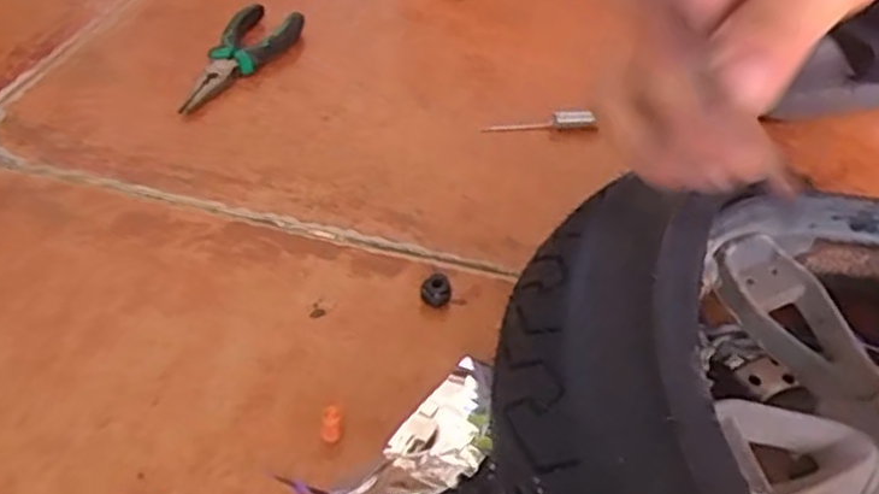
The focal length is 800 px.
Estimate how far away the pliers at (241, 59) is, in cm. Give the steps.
Opposite edges: (179, 108), (304, 26)
Real size across the view ≈ 12.2 cm
Apparent size = √((304 − 179)² + (108 − 26)²) = 149 px
Distance from the camera = focal length × real size ÷ apparent size = 800 × 12.2 ÷ 149 = 65.5 cm
